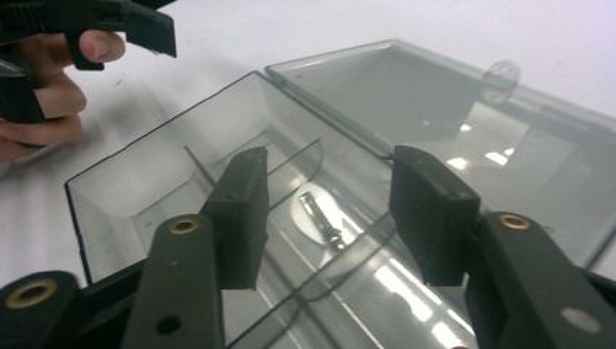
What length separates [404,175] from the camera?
0.293 feet

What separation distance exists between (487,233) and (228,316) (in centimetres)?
12.0

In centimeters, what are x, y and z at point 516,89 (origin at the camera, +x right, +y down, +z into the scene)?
(13.5, -5.5, 20.2)

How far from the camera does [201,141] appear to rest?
0.20m

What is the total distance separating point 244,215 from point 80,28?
20.1 cm

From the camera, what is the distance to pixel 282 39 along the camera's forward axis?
11.94 inches

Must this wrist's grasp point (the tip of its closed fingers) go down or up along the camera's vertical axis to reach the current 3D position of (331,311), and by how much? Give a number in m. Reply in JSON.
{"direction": "down", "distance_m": 0.054}

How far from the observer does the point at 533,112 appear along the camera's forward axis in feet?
0.61

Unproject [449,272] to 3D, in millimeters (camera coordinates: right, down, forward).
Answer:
(35, 24, 77)

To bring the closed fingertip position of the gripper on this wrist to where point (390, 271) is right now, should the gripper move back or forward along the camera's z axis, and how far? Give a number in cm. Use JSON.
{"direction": "forward", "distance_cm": 3.2}

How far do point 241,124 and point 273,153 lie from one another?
0.094ft

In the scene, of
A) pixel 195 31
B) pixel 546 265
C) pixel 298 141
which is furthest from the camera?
pixel 195 31

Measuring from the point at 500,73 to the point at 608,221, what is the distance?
11.6cm

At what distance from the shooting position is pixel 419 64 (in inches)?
9.39

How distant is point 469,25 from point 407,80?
86 mm

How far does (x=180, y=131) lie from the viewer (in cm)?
18.5

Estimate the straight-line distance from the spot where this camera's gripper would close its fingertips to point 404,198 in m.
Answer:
0.03

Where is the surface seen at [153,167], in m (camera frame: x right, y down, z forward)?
(-0.091, -0.004, 0.186)

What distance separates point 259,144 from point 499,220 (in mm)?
167

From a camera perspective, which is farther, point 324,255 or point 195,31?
point 195,31

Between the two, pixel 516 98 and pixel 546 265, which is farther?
pixel 516 98

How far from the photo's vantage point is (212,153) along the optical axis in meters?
0.21

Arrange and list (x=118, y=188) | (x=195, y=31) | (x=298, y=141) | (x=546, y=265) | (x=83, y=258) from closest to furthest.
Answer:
1. (x=546, y=265)
2. (x=83, y=258)
3. (x=118, y=188)
4. (x=298, y=141)
5. (x=195, y=31)

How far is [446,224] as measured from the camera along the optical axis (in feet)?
0.24

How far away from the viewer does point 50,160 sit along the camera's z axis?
0.26 metres

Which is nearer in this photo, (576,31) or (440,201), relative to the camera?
(440,201)

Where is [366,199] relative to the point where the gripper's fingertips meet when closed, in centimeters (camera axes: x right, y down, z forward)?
(2.3, 0.7, 5.8)
